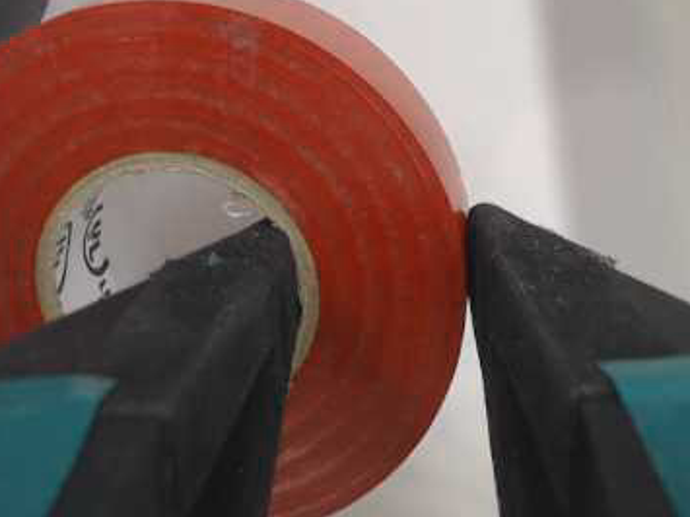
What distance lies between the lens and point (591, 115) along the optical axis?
0.612 ft

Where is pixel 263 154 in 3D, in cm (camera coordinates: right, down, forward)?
(-0.9, -1.1, 13.1)

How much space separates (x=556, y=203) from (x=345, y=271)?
0.218ft

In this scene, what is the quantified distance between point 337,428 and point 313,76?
0.042 metres

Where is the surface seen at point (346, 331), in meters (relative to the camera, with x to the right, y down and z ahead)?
(0.000, 0.008, 0.138)

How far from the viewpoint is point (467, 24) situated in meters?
0.185

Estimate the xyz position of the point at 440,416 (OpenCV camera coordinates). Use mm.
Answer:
(16, 26, 207)

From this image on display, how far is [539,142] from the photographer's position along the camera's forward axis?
18.9 centimetres

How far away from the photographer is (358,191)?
13.1 cm

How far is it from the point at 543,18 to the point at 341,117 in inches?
2.59

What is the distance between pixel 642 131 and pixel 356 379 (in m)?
0.071

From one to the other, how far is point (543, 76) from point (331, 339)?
0.222ft

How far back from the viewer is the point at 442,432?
20.7 centimetres

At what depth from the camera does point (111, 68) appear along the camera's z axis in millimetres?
129

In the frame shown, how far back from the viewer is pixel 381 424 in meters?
0.143

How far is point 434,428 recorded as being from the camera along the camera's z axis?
20.7 centimetres

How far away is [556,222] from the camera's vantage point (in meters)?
0.193

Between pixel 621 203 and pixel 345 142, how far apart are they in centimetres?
7.4
